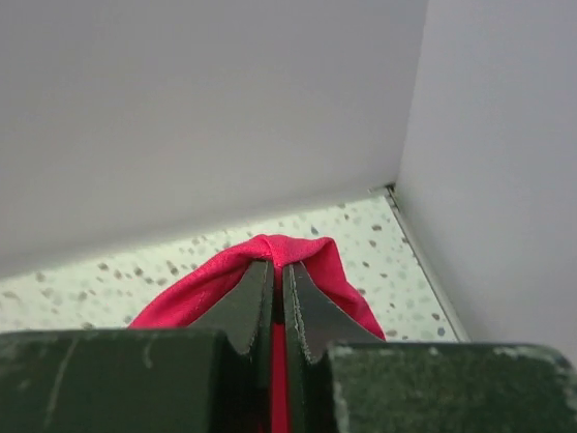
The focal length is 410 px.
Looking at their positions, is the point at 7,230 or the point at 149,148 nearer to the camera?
the point at 149,148

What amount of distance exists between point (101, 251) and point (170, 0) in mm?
516

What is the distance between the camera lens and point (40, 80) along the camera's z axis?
1.822 ft

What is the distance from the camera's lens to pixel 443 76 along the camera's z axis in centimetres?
61.2

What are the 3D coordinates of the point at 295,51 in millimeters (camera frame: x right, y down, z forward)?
(10, -249, 609)

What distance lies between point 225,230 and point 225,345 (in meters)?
0.801

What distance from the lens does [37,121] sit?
600 mm

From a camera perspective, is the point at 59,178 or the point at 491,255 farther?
the point at 59,178

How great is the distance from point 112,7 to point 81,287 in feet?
1.670

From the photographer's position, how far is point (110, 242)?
0.822 metres

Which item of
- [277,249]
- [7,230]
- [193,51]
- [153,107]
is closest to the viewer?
[277,249]

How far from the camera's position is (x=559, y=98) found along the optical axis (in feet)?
1.329

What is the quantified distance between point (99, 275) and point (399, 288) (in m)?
0.567

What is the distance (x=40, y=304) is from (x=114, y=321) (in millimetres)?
160

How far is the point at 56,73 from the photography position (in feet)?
1.813

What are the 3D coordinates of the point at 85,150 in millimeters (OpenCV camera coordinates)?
(-332, -107, 655)

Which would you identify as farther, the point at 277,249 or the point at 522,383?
the point at 277,249

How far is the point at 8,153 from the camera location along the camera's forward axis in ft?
2.060

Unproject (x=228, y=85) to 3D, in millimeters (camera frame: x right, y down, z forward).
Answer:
(-94, -203, 626)

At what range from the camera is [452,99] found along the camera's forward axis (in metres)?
0.599

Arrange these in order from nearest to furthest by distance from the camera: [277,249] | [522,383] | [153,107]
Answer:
1. [522,383]
2. [277,249]
3. [153,107]

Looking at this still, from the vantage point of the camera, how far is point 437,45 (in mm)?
606

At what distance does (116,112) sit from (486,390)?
67.3 cm
